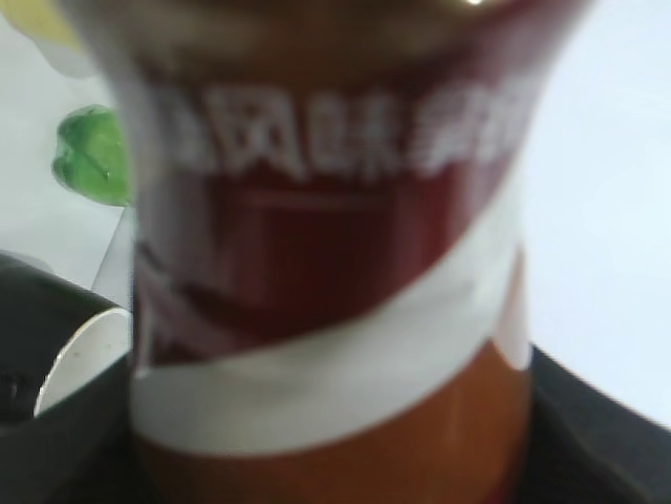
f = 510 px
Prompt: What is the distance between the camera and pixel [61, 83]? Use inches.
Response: 15 inches.

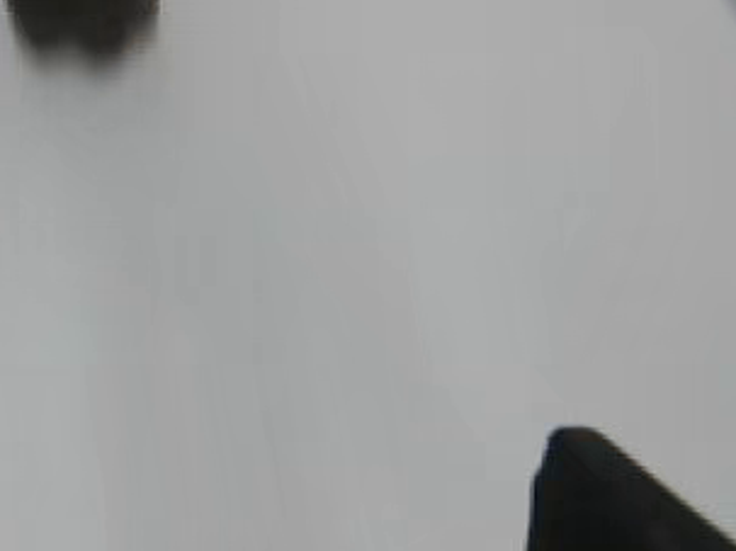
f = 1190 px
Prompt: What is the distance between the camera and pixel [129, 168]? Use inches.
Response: 19 inches.

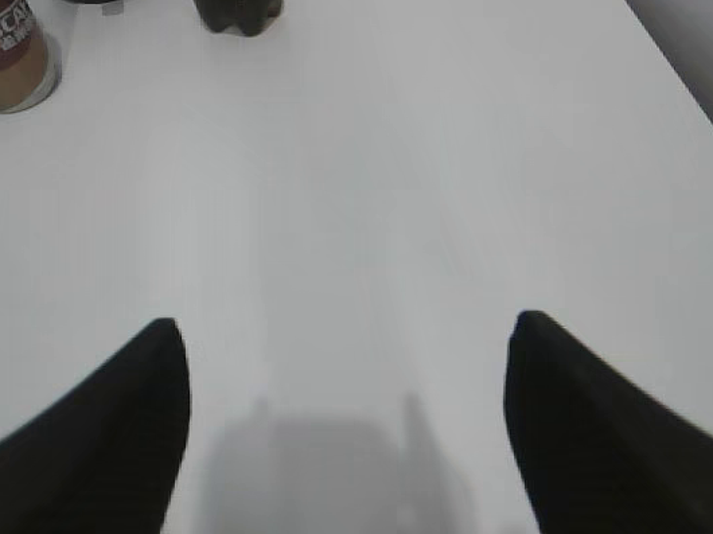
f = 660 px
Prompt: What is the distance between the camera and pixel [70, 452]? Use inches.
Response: 3 inches.

